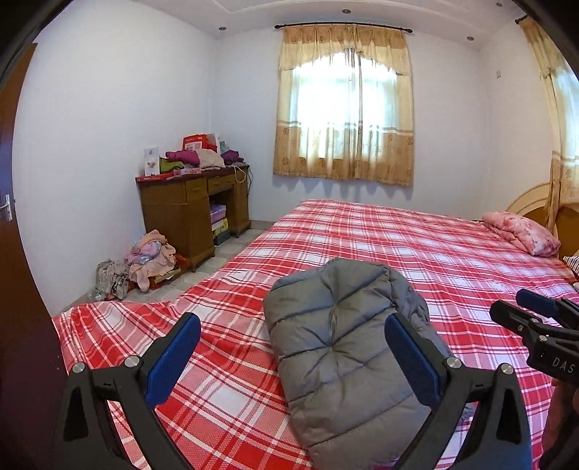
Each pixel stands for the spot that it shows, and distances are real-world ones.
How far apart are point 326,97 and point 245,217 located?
66.98 inches

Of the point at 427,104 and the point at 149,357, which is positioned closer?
the point at 149,357

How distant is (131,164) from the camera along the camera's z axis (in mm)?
1481

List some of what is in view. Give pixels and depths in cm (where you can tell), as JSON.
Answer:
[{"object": "red plaid bed", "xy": [434, 253], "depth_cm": 75.8}, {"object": "curtained window", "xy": [344, 109]}, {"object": "wooden desk", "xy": [195, 206], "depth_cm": 170.0}, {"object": "grey quilted puffer jacket", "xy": [337, 347], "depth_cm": 25.4}, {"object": "pink pillow", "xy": [521, 235]}]

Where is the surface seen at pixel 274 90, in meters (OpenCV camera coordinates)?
(-0.205, -1.844, 2.102)

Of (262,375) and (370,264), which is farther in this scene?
(370,264)

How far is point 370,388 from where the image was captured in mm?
193

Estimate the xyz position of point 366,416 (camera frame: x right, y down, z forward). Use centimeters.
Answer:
(7.6, 17.1, 17.0)

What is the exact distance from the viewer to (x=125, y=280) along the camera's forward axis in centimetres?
134.9

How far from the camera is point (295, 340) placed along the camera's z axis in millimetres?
266

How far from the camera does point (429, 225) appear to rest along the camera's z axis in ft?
3.687

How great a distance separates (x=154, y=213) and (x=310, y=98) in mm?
1967

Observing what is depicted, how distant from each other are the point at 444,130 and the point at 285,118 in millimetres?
1796

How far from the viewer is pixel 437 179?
1998mm

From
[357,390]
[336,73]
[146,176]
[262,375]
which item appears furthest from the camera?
[336,73]

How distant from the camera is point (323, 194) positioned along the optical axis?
96.55 inches

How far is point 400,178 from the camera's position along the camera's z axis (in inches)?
82.77

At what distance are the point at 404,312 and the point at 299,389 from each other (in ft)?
0.658
